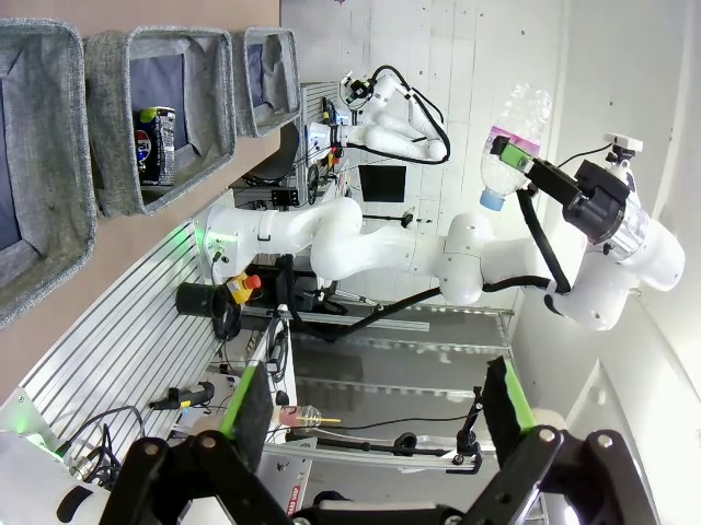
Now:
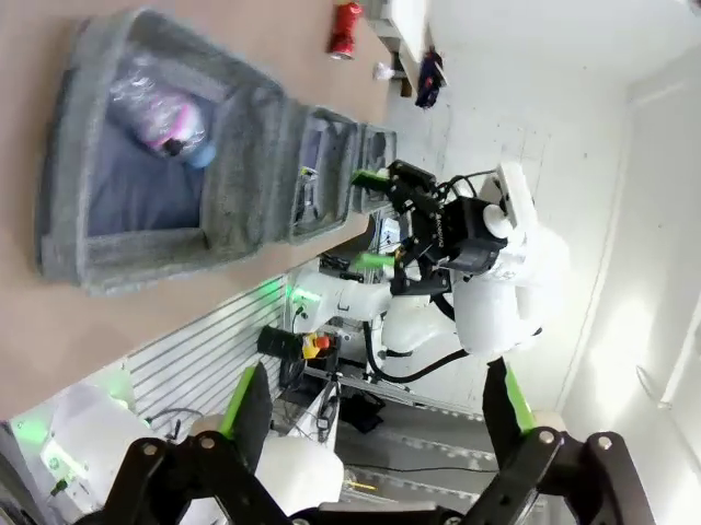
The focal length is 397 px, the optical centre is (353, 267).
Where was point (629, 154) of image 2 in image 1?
[569, 30]
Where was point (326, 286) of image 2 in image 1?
[241, 223]
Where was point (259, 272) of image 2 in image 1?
[131, 250]
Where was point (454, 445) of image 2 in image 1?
[421, 341]
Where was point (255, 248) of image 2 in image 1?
[88, 245]
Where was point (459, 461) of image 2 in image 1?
[428, 355]
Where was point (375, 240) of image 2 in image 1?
[301, 149]
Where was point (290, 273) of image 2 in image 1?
[198, 217]
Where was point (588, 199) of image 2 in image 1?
[529, 77]
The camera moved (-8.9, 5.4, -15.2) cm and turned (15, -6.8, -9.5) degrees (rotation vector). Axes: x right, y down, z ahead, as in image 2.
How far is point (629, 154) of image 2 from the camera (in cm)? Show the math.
In image 1: (569, 30)
Lens distortion: too large to triangulate
Depth ≈ 296.1 cm
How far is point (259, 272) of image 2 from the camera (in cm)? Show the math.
In image 1: (131, 250)
Lens distortion: too large to triangulate
Depth ≈ 67.9 cm
